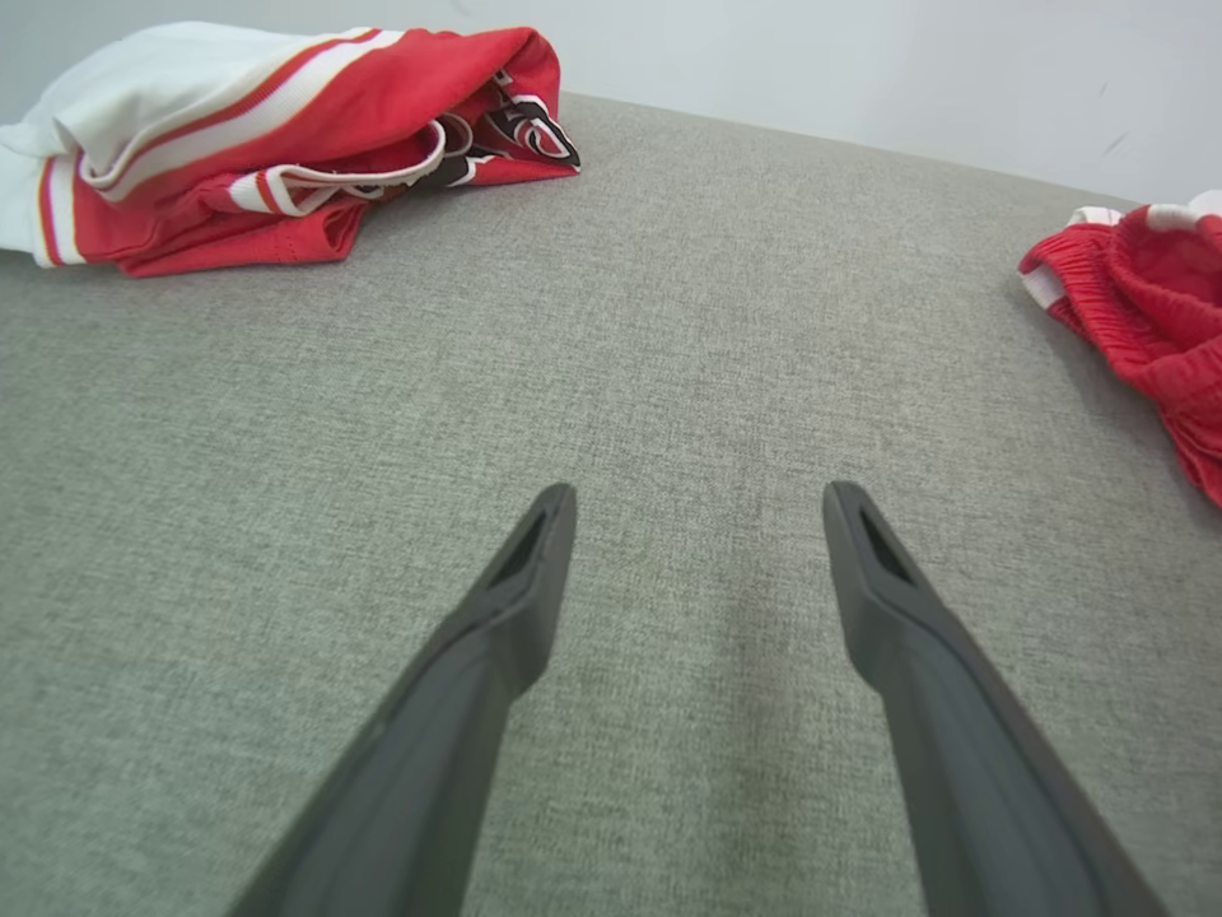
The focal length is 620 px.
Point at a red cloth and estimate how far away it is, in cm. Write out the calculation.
Position in the image: (429, 112)
Edge pixels: (39, 257), (557, 67)
Size in pixels = sqrt((557 - 39)^2 + (257 - 67)^2) = 552 px
Real size: about 18.6 cm
Depth = focal length * real size / size in pixels = 620 * 18.6 / 552 = 20.9 cm
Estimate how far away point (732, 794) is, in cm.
11.7
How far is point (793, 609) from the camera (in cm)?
14.1
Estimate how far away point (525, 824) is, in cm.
11.0
